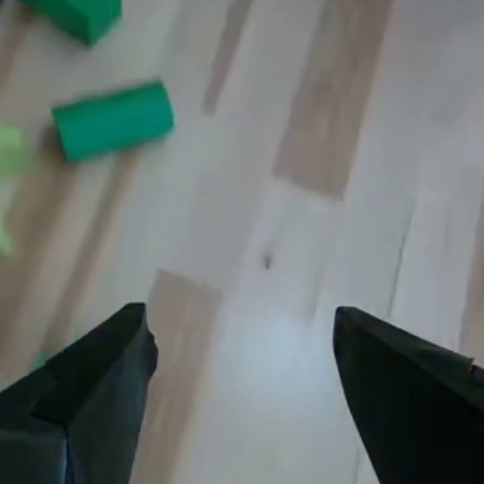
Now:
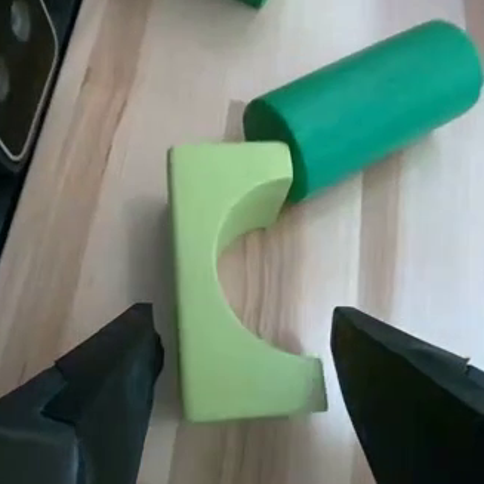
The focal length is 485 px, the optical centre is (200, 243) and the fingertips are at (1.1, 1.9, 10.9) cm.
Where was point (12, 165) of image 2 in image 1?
out of view
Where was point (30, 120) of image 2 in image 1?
out of view
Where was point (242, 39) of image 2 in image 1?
[74, 67]
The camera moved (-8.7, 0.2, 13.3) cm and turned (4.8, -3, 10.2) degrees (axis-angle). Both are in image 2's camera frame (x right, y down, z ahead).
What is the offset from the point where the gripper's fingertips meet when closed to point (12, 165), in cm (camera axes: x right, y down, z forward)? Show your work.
In image 1: out of view, so can't triangulate
Depth by eye ≈ 12.1 cm
Right of the camera = (x - centre x) × depth / focal length = (12 - 200) × 12.1 / 485 = -4.7 cm
Down from the camera = (y - centre y) × depth / focal length = (165 - 243) × 12.1 / 485 = -1.9 cm
Offset = (right, down, depth) - fingertips = (-4.7, -1.9, 12.1) - (1.1, 1.9, 10.9) = (-5.8, -3.8, 1.2) cm
Is that point where the fingertips would close? no
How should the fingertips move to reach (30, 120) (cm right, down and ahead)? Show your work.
In image 1: out of view, so can't triangulate
Depth by eye ≈ 12.6 cm
Right of the camera = (x - centre x) × depth / focal length = (30 - 200) × 12.6 / 485 = -4.4 cm
Down from the camera = (y - centre y) × depth / focal length = (120 - 243) × 12.6 / 485 = -3.2 cm
Offset = (right, down, depth) - fingertips = (-4.4, -3.2, 12.6) - (1.1, 1.9, 10.9) = (-5.5, -5.1, 1.7) cm
Is that point where the fingertips would close? no
